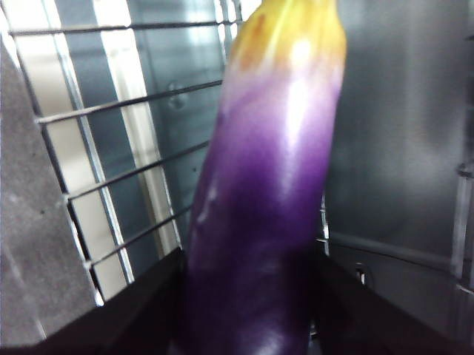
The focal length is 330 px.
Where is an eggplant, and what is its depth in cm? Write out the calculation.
Location: (266, 207)
Edge pixels: (203, 168), (323, 185)
Size in the image = √((323 - 203)² + (185 - 168)²) = 121 px
Real size ≈ 3.4 cm
Depth = focal length · real size / size in the image = 330 · 3.4 / 121 = 9.3 cm
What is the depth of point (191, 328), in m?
0.088
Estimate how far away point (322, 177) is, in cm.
9.5
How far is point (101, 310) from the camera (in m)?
0.080
